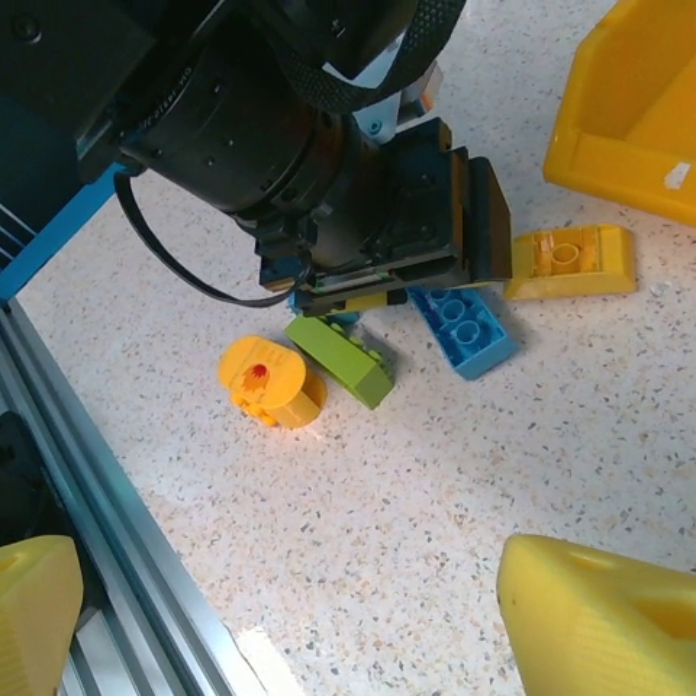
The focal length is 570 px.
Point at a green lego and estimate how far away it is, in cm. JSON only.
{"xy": [355, 369], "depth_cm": 30.4}
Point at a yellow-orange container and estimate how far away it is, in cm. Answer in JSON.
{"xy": [648, 119], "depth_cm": 32.3}
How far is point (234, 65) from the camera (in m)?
0.163
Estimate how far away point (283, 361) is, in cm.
32.9
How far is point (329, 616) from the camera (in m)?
0.281
